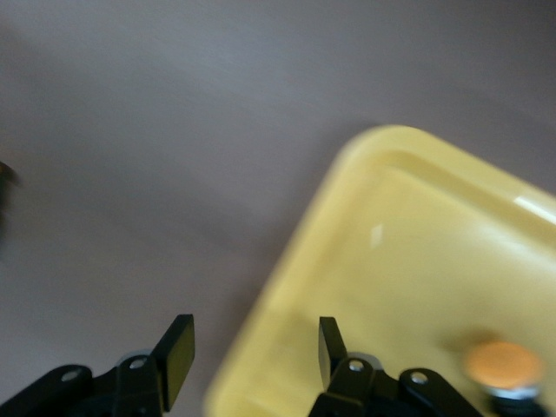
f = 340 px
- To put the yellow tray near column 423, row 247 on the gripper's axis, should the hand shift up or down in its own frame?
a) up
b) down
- a
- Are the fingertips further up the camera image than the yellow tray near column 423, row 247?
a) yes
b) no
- b
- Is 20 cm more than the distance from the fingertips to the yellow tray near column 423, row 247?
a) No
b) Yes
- b
